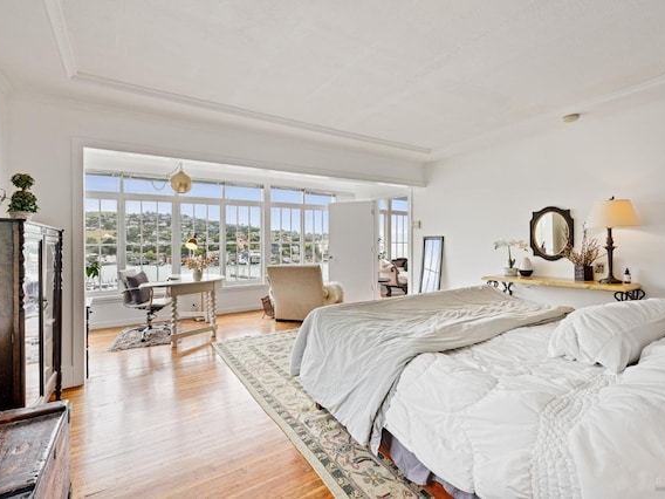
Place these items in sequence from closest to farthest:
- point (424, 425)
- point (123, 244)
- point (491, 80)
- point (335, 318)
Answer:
point (424, 425)
point (335, 318)
point (491, 80)
point (123, 244)

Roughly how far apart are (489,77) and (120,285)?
5.23 meters

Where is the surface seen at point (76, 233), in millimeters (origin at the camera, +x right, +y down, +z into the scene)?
(-2233, -137, 2809)

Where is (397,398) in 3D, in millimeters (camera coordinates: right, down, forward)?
(302, 699, 1557)

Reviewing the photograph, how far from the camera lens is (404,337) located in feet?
6.02

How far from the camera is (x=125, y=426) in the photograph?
2.12 m

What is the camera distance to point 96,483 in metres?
1.63

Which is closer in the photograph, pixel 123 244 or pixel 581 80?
pixel 581 80

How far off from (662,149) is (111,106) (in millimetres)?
5048

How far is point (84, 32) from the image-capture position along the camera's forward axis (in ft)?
6.55

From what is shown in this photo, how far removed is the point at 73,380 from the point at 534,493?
3.28m

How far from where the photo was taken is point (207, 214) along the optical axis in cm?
553

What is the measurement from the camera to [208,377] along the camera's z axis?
2895mm

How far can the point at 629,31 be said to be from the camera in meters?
2.13

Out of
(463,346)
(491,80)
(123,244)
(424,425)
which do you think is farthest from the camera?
(123,244)

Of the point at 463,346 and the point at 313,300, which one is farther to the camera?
the point at 313,300

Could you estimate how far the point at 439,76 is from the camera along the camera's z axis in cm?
266

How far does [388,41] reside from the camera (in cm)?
217

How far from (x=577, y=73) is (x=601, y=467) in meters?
2.90

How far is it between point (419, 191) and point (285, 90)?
10.5 ft

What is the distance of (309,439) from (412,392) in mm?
864

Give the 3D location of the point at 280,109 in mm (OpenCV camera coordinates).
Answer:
(-514, -1372, 3225)
